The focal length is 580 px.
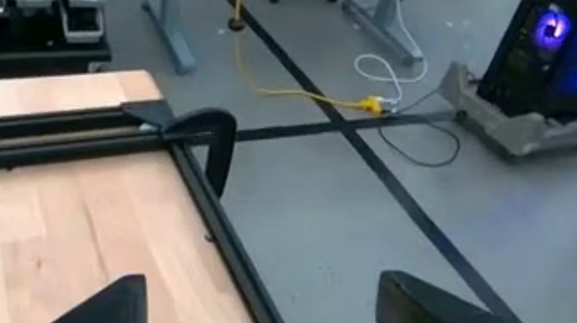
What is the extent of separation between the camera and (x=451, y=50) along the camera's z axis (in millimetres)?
3288

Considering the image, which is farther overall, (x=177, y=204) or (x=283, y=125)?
(x=283, y=125)

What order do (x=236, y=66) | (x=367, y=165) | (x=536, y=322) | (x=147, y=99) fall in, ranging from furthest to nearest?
(x=236, y=66) → (x=367, y=165) → (x=536, y=322) → (x=147, y=99)

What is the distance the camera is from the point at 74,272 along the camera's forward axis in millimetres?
519

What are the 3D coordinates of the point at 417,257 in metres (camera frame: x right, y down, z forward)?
(0.404, 0.312, 1.918)

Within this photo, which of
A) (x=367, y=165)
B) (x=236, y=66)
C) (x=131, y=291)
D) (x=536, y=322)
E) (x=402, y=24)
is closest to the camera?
(x=131, y=291)

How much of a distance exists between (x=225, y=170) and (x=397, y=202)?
146.5cm

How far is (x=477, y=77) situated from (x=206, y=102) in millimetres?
1187

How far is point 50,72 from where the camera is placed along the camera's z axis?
7.248 ft

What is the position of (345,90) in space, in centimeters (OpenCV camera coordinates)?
(24.5, -31.9, 270.2)

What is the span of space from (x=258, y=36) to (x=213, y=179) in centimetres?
230.6

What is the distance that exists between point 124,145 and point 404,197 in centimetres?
161.8

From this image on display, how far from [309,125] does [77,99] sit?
1.719 metres

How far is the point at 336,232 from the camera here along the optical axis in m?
1.922

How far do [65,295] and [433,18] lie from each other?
134.50 inches

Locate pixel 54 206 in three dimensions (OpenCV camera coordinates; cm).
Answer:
(-24.7, 4.7, 58.0)

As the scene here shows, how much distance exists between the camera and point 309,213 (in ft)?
6.475

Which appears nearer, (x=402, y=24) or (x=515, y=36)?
(x=515, y=36)

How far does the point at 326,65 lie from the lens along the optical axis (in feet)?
9.428

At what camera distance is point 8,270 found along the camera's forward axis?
0.502m

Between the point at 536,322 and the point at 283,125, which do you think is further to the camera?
the point at 283,125

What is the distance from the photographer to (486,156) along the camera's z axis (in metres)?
2.511

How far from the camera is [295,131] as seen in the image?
2.346m
